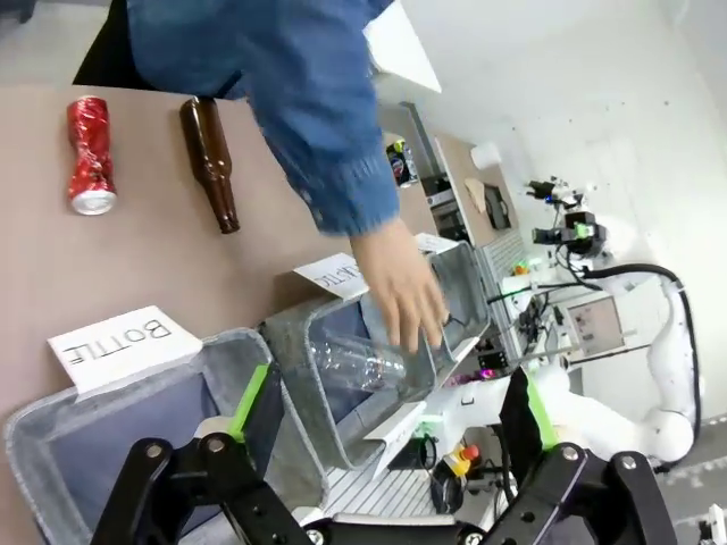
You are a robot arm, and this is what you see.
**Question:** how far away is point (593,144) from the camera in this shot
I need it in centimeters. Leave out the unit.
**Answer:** 254.9

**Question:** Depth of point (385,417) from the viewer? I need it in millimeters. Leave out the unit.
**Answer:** 644

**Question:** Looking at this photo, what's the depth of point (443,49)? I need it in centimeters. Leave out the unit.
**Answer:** 273.0

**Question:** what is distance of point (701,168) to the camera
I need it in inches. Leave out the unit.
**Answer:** 85.6

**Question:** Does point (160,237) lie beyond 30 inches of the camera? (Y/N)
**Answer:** N

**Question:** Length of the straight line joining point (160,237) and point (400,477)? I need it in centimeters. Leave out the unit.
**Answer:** 73.7

